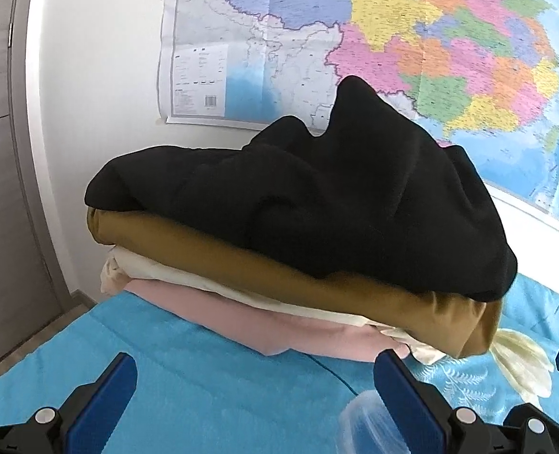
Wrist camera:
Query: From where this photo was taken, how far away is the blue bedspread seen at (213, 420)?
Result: around 7.0 in
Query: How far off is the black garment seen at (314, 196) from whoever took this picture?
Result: around 7.7 in
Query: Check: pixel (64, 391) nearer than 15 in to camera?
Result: yes
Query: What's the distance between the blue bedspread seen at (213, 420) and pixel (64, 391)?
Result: around 5.2 in
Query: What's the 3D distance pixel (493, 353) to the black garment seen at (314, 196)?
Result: around 10.9 in
